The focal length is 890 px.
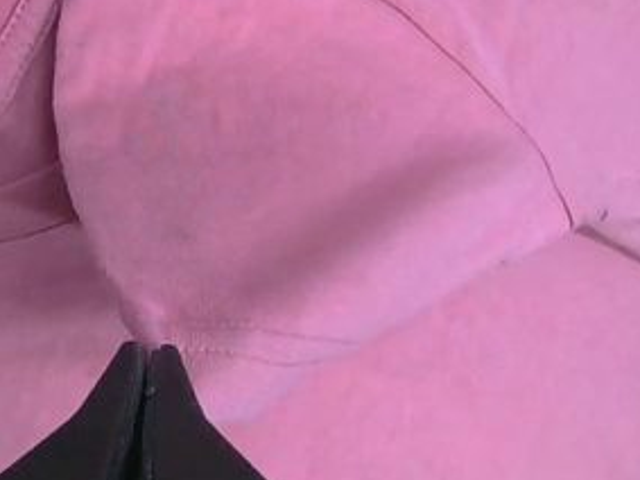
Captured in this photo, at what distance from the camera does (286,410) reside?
1.023 feet

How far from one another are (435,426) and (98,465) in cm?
28.8

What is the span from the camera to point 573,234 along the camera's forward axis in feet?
1.323

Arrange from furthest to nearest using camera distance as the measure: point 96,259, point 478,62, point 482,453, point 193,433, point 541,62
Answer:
1. point 482,453
2. point 541,62
3. point 478,62
4. point 96,259
5. point 193,433

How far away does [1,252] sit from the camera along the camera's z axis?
9.19 inches

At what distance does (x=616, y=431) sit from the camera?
1.486 feet

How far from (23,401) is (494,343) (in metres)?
0.207

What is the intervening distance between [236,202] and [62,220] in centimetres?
5.8

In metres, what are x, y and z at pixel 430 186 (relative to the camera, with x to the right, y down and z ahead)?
(0.038, -0.019, 0.321)

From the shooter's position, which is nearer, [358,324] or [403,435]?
[358,324]

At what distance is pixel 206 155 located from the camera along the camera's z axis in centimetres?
27.0

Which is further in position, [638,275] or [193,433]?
[638,275]

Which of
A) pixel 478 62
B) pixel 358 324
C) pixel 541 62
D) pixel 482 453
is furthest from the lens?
pixel 482 453

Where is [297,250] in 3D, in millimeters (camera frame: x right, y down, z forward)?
(-8, 3, 291)

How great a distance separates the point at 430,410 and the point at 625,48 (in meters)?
0.173

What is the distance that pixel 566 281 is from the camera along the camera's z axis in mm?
406

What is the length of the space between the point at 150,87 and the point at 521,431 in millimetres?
240

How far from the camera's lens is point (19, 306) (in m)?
0.240

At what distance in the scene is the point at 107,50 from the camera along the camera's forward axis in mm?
243

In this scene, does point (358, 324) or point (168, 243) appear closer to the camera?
point (168, 243)

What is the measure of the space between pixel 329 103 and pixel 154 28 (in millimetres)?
68

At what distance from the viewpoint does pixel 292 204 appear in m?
0.291

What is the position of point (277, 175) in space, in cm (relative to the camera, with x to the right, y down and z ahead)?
(-1.4, -2.1, 28.6)
